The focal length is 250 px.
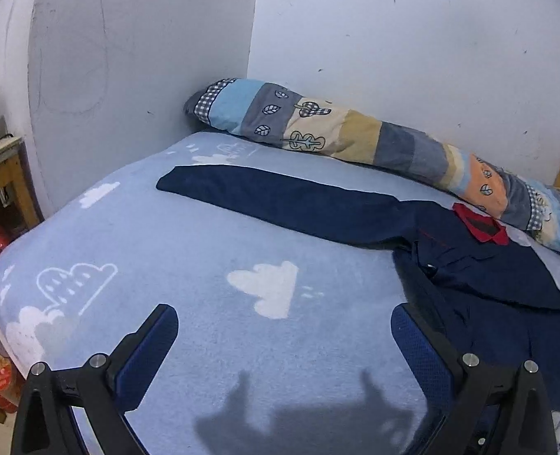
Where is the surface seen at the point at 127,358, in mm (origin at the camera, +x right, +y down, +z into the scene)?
(-50, 42, 63)

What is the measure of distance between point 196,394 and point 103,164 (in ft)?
1.790

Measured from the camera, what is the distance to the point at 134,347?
7.0cm

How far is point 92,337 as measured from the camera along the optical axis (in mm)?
182

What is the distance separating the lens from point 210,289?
10.66 inches

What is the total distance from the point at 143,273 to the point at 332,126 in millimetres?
602

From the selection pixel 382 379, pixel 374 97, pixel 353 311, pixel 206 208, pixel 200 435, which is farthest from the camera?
pixel 374 97

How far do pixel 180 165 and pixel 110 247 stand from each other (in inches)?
11.45

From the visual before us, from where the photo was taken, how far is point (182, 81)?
65.8 centimetres

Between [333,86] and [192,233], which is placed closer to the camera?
[192,233]

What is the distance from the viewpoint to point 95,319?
0.199 metres

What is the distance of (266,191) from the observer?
474 millimetres

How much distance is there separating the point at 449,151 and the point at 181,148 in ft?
2.563

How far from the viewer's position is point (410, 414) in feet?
0.545

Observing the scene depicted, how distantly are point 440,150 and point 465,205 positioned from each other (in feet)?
0.584

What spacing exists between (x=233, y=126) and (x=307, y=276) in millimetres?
563

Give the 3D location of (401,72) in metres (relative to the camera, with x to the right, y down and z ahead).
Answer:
(0.541, -0.698, 0.885)

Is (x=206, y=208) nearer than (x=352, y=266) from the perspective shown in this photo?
No

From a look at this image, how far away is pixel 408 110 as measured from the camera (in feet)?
3.184

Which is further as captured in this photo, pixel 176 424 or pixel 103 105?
pixel 103 105

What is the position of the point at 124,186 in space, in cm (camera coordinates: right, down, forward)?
(-30.2, -7.9, 42.0)

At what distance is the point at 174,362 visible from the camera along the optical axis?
0.620 feet

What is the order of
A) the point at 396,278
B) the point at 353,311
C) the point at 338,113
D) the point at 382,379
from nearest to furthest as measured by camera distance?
the point at 382,379 → the point at 353,311 → the point at 396,278 → the point at 338,113
